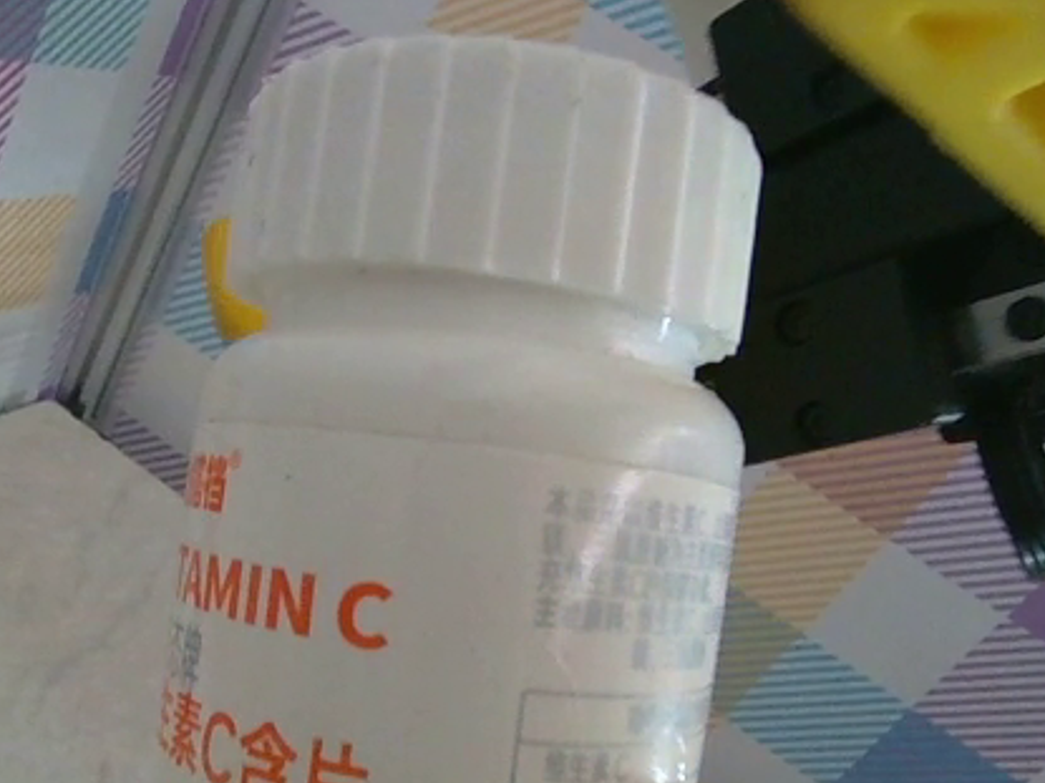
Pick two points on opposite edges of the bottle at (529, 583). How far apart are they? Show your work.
Real span ≈ 4.1 cm
Edge pixels: (185, 545), (723, 605)
Apparent span = √((723 − 185)² + (605 − 545)²) = 541 px
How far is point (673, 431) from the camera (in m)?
0.067
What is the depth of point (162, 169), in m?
0.716
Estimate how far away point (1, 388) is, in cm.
72.6
